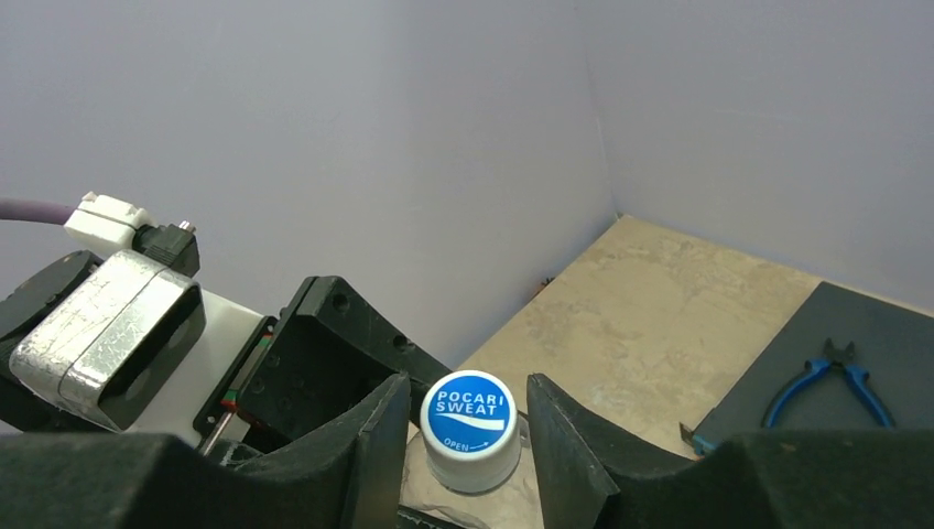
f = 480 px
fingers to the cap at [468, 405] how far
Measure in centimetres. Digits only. 0.5
